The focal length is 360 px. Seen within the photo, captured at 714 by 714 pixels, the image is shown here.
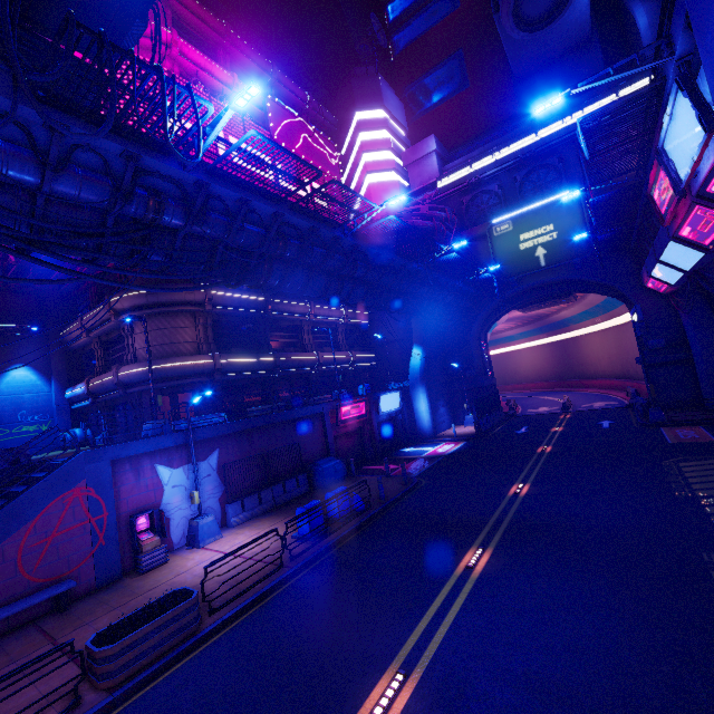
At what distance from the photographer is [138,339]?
2281 cm

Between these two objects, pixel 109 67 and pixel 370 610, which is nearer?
pixel 109 67

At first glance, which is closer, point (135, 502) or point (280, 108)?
point (135, 502)

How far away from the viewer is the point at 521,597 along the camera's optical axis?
8375mm

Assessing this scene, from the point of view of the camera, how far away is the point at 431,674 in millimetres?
6637

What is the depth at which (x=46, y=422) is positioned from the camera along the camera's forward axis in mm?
26844

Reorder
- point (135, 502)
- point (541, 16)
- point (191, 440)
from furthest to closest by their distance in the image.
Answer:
point (541, 16), point (191, 440), point (135, 502)

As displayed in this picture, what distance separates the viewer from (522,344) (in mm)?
65188

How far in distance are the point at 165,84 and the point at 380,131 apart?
39.8 meters

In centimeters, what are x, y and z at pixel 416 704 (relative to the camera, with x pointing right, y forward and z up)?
(102, 607, -591)

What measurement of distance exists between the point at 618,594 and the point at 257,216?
1522 cm

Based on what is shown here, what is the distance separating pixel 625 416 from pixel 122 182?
3329 cm

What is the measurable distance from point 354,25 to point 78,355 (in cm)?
5439

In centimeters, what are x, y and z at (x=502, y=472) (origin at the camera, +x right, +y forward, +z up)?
(746, 1830, -592)

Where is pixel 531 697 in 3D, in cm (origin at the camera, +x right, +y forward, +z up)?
(286, 585, -559)

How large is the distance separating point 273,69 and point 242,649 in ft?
140

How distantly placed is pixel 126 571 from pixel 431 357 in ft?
89.6

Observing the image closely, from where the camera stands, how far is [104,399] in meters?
24.4

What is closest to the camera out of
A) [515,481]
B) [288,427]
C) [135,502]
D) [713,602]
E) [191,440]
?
[713,602]

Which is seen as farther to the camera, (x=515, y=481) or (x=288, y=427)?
(x=288, y=427)

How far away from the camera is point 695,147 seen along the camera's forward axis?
892 cm

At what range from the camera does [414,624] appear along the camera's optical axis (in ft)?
26.5

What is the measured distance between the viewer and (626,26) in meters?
37.5
